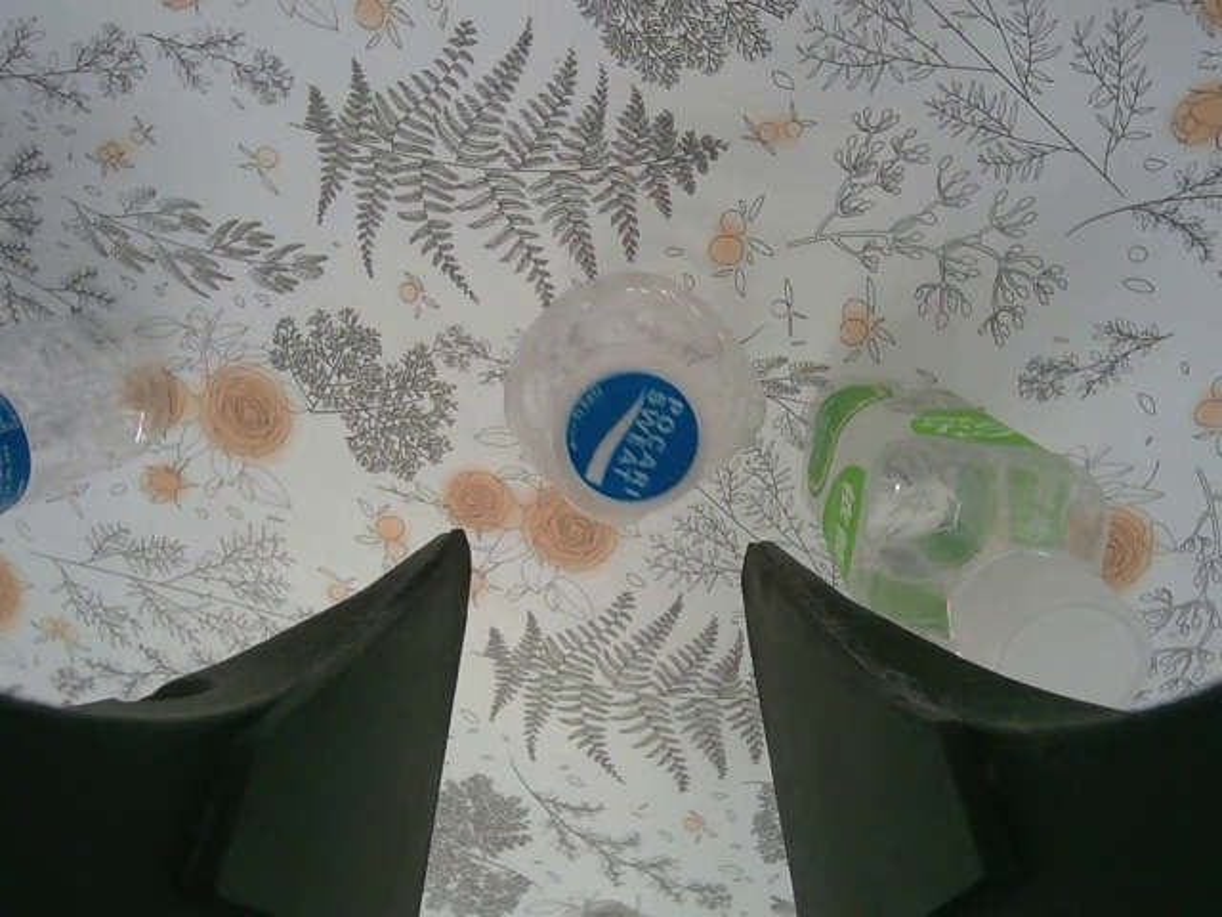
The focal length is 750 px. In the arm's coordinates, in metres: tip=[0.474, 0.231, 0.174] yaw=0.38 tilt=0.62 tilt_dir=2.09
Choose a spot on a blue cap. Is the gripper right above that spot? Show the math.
Blue cap: pixel (631, 436)
Where the gripper would land: (651, 405)
Offset right in the picture ≈ 0.004 m
Offset up in the picture ≈ 0.022 m (measured parallel to the ground, though from here the point appears below the landing spot)
Picture right, in the arm's axes = (cos(yaw), sin(yaw)) = (cos(0.38), sin(0.38)) = (0.929, 0.371)
Picture up, in the arm's axes = (-sin(yaw), cos(yaw)) = (-0.371, 0.929)
Move = offset right × picture right + offset up × picture up = 0.004 × (0.929, 0.371) + 0.022 × (-0.371, 0.929) = (-0.004, 0.022) m
Goal = tip + move = (0.474, 0.231) + (-0.004, 0.022) = (0.470, 0.253) m
Distance to move = √((-0.004)² + 0.022²) = 0.022 m
Lined up (within 0.02 m)? 0.022 ≥ 0.02, so no
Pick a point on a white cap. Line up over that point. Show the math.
White cap: pixel (1049, 627)
Where the gripper would land: (651, 405)
Offset right in the picture ≈ 0.086 m
Offset up in the picture ≈ -0.012 m
Picture right, in the arm's axes = (cos(yaw), sin(yaw)) = (cos(0.38), sin(0.38)) = (0.929, 0.371)
Picture up, in the arm's axes = (-sin(yaw), cos(yaw)) = (-0.371, 0.929)
Move = offset right × picture right + offset up × picture up = 0.086 × (0.929, 0.371) + (-0.012) × (-0.371, 0.929) = (0.084, 0.021) m
Goal = tip + move = (0.474, 0.231) + (0.084, 0.021) = (0.558, 0.252) m
Distance to move = √(0.084² + 0.021²) = 0.087 m
Lined up before the move (within 0.02 m)? 0.087 ≥ 0.02, so no
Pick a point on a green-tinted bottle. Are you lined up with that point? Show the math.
Green-tinted bottle: pixel (917, 507)
Where the gripper would land: (651, 405)
Offset right in the picture ≈ 0.073 m
Offset up in the picture ≈ -0.002 m
Picture right, in the arm's axes = (cos(yaw), sin(yaw)) = (cos(0.38), sin(0.38)) = (0.929, 0.371)
Picture up, in the arm's axes = (-sin(yaw), cos(yaw)) = (-0.371, 0.929)
Move = offset right × picture right + offset up × picture up = 0.073 × (0.929, 0.371) + (-0.002) × (-0.371, 0.929) = (0.069, 0.025) m
Goal = tip + move = (0.474, 0.231) + (0.069, 0.025) = (0.543, 0.256) m
Distance to move = √(0.069² + 0.025²) = 0.073 m
Lined up (within 0.02 m)? 0.073 ≥ 0.02, so no
